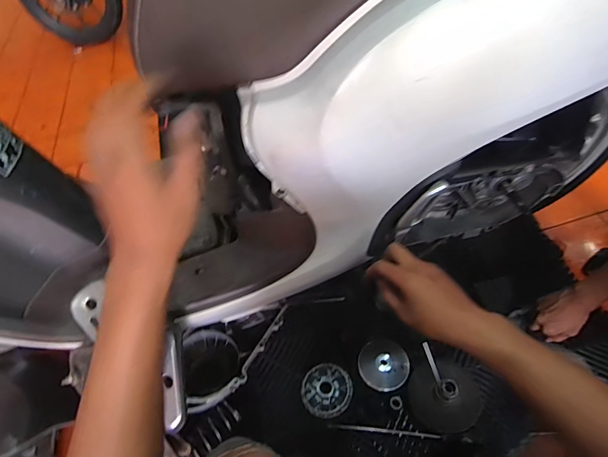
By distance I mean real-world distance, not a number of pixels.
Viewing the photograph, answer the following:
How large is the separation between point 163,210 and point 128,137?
5.6 centimetres

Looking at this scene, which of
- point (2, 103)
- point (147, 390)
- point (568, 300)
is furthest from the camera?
point (2, 103)

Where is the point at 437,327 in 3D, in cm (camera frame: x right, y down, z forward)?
(14.8, 10.9, 41.3)

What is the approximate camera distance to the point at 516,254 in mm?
915

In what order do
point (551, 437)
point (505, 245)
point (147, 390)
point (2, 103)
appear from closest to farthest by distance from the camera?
point (147, 390)
point (551, 437)
point (505, 245)
point (2, 103)

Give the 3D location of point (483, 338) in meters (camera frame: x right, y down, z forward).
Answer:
(0.187, 0.115, 0.388)

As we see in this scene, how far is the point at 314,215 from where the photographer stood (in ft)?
1.772

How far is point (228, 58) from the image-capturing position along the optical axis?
1.404 ft

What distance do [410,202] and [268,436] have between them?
57.3 cm

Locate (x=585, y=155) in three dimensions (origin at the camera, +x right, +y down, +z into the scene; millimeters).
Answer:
(617, -159, 816)

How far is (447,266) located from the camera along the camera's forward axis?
2.999 ft

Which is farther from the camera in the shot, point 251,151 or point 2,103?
point 2,103

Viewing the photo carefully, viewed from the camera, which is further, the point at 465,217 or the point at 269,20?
the point at 465,217

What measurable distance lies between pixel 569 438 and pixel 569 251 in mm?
808

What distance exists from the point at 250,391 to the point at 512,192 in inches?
26.69

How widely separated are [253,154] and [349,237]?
0.624 ft

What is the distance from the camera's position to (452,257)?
91.6 cm

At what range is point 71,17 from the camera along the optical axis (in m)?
1.791

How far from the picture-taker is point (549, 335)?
77.5 cm

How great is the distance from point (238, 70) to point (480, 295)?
76.4cm

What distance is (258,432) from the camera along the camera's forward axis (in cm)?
77.2

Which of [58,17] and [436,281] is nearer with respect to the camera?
[436,281]

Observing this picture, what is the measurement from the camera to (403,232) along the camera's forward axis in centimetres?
54.2
